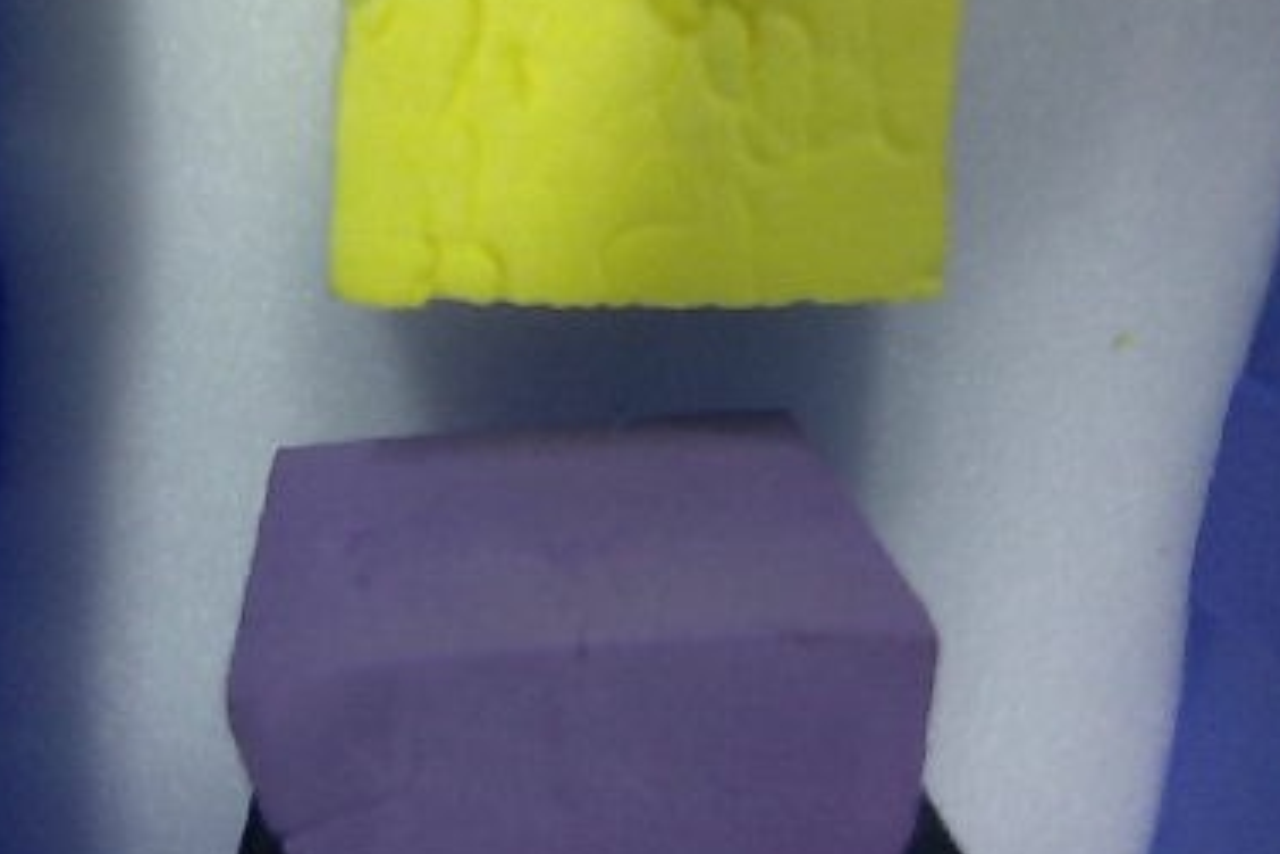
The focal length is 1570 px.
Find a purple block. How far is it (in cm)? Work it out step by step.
Position in the image: (583, 692)
Opposite edges: (250, 770), (920, 770)
Span in the image = 920 - 250 = 670 px
Actual span ≈ 5.4 cm
Depth = focal length × actual span / span in the image = 1570 × 5.4 / 670 = 12.7 cm
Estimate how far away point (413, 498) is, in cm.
14.6
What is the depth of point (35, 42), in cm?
20.6
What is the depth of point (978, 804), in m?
0.231
